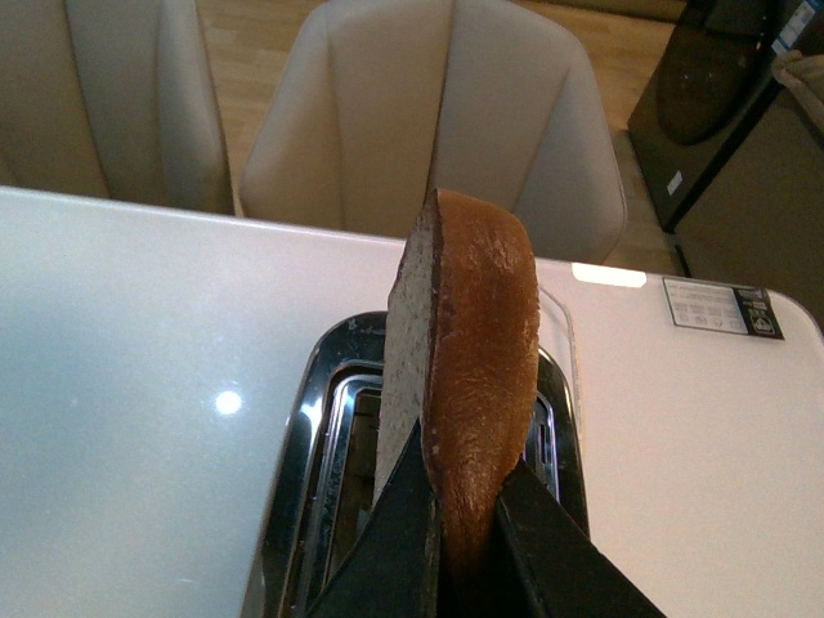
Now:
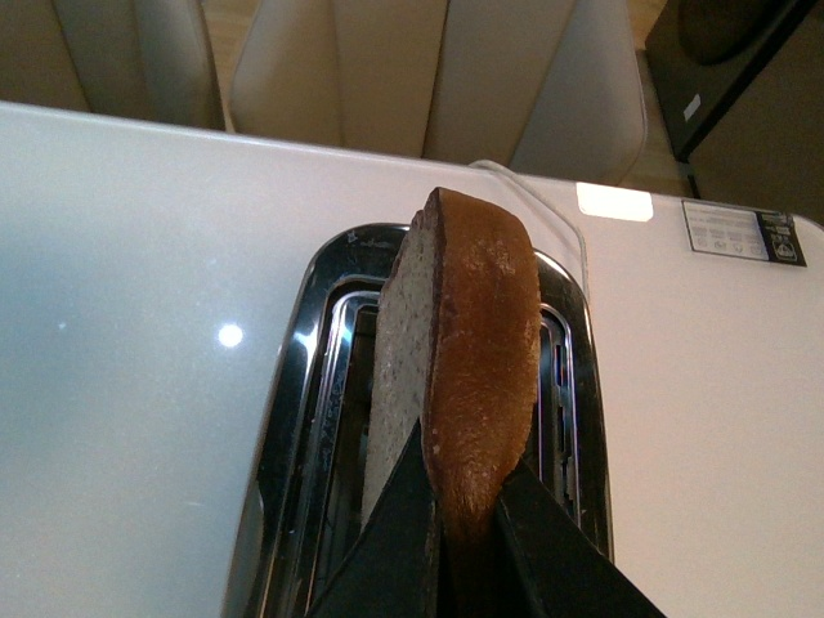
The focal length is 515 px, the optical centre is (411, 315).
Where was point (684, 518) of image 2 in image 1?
[679, 593]
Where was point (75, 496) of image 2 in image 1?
[76, 572]
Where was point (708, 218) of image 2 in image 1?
[688, 294]
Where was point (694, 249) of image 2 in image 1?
[676, 323]
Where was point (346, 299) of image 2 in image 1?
[347, 382]
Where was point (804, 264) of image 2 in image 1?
[781, 337]
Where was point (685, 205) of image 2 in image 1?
[666, 282]
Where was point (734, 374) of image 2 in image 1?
[721, 445]
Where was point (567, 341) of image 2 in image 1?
[549, 421]
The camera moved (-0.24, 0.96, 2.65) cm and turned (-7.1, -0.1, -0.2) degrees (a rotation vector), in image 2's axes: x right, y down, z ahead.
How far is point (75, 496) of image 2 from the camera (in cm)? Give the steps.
Same point in image 1: (76, 572)
Lens distortion: small
With the camera's turn undone = (76, 572) rotated by (7.1, 0.1, 0.2) degrees = (94, 495)
Shift in x = 94 - 75 = 19 px
Pixels from centre = 94 - 411 = -317 px
Depth = (focal length · move right - pixels from centre · move ahead) / shift = (515 · (-0.24) - (-317) · 2.65) / 19 = (-123.6 - (-840.05)) / 19 = 716.45 / 19 = 37.7 cm
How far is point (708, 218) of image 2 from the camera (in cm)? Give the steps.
Same point in image 1: (688, 294)
Lens distortion: small
With the camera's turn undone = (688, 294) rotated by (7.1, 0.1, 0.2) degrees = (693, 230)
Shift in x = 693 - 708 = -15 px
Pixels from centre = 693 - 411 = 282 px
Depth = (focal length · move right - pixels from centre · move ahead) / shift = (515 · (-0.24) - 282 · 2.65) / (-15) = (-123.6 - 747.3) / (-15) = -870.9 / (-15) = 58.1 cm
